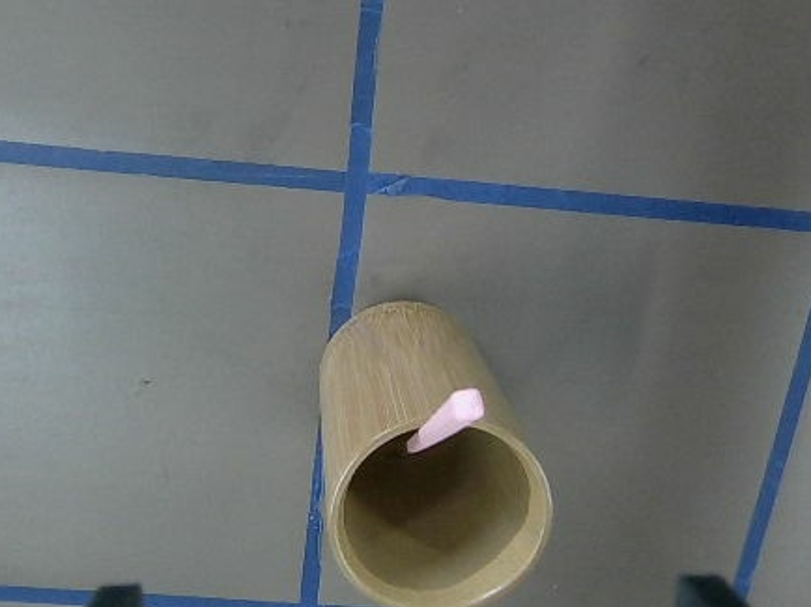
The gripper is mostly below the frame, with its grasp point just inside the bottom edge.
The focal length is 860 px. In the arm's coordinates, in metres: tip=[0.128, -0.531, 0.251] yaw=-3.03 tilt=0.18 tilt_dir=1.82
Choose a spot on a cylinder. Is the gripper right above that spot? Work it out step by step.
Cylinder: pixel (438, 527)
Where the gripper would land: (351, 258)
Offset right in the image ≈ 0.033 m
Offset up in the image ≈ -0.100 m
Image right, in the arm's axes = (cos(yaw), sin(yaw)) = (cos(-3.03), sin(-3.03)) = (-0.994, -0.111)
Image up, in the arm's axes = (-sin(yaw), cos(yaw)) = (0.111, -0.994)
Move = offset right * image right + offset up * image up = 0.033 * (-0.994, -0.111) + (-0.100) * (0.111, -0.994) = (-0.044, 0.096) m
Target = tip + move = (0.128, -0.531) + (-0.044, 0.096) = (0.084, -0.435) m
Distance to move = sqrt((-0.044)^2 + 0.096^2) = 0.106 m
Lined up (within 0.02 m)? 0.106 >= 0.02, so no
